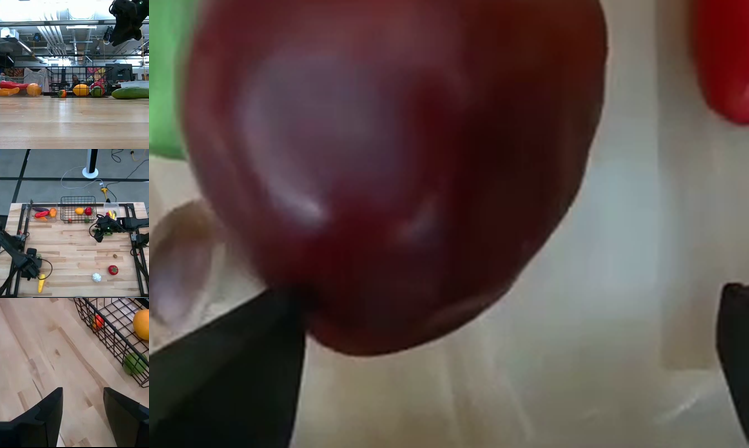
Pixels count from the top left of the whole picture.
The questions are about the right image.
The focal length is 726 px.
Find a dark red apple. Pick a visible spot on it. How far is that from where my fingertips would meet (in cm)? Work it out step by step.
Where the fingertips would meet: at (516, 314), depth ~ 11.0 cm
Dark red apple: at (388, 114), depth ~ 9.0 cm
Forward = object depth - fingertip depth = 9.0 - 11.0 = -2.0 cm
Right of the fingertips ~ -1.8 cm
Down from the fingertips ~ -2.8 cm
Total distance = sqrt(forward**2 + right**2 + down**2) = sqrt((-2.0)**2 + (-1.8)**2 + (-2.8)**2) = 3.9 cm
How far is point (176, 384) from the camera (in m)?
0.072
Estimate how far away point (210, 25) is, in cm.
10.2
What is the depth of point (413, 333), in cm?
10.6
